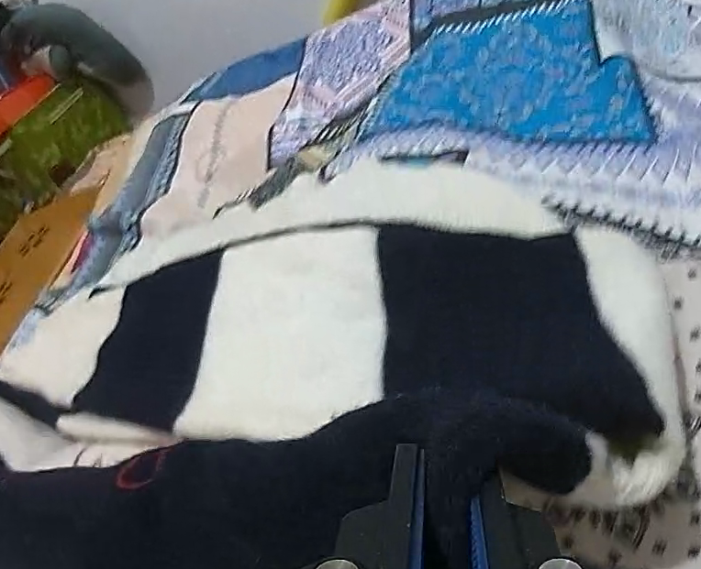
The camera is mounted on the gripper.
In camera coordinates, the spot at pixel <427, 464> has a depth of 4.1 inches.
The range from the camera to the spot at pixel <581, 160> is 15.3 inches.
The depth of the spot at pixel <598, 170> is 14.8 inches.
